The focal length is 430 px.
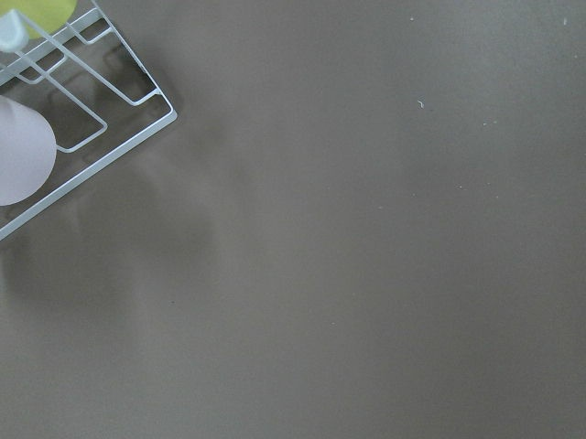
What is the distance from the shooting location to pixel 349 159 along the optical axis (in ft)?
1.26

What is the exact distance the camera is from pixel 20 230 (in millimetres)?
383

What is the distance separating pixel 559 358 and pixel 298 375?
8.71 inches

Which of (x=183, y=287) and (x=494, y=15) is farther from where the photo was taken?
(x=494, y=15)

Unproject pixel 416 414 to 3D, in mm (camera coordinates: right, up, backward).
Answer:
(102, -160, -354)

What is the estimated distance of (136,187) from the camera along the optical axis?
15.17 inches

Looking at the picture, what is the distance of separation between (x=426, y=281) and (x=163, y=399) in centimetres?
24.5

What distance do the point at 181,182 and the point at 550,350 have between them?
0.35 meters

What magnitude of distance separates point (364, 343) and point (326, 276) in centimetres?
6.5

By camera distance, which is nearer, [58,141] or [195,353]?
[195,353]

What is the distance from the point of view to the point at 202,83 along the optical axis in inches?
15.63

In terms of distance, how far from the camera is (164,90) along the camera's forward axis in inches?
15.63

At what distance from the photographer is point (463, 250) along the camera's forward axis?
37.1 centimetres

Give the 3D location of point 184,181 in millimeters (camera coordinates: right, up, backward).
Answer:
(-98, 37, -385)

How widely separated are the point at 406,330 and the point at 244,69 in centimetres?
27.7

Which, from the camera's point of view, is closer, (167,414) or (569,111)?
(167,414)

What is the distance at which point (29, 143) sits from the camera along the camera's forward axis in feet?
0.93

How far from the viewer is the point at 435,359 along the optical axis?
35.9 centimetres

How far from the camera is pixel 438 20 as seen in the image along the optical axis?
0.40m

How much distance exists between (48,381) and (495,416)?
37.8cm

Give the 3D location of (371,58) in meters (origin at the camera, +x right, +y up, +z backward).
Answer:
(0.073, 0.153, -0.397)
